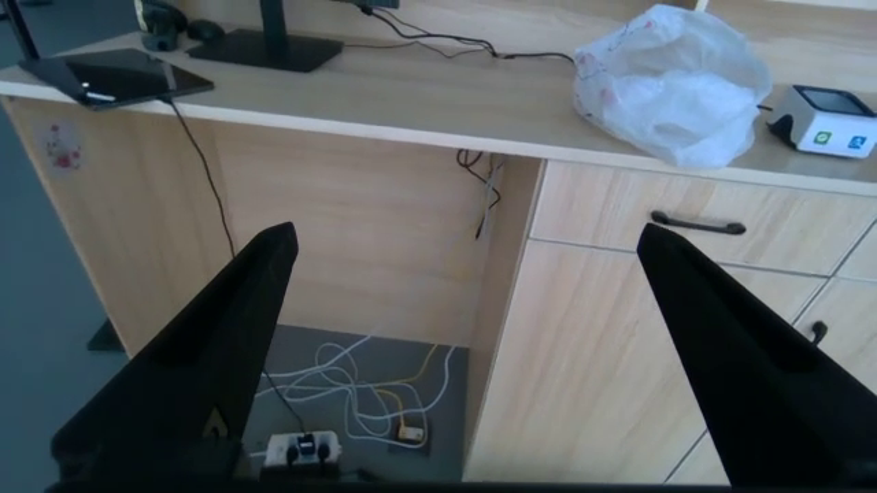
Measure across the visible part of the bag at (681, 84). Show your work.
Real size: about 23.9 cm
Edge pixels: (596, 42), (753, 120)
Size in pixels = sqrt((753 - 596)^2 + (120 - 42)^2) = 175 px
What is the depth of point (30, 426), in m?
1.216
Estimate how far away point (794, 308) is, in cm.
71.3
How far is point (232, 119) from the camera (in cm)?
60.4
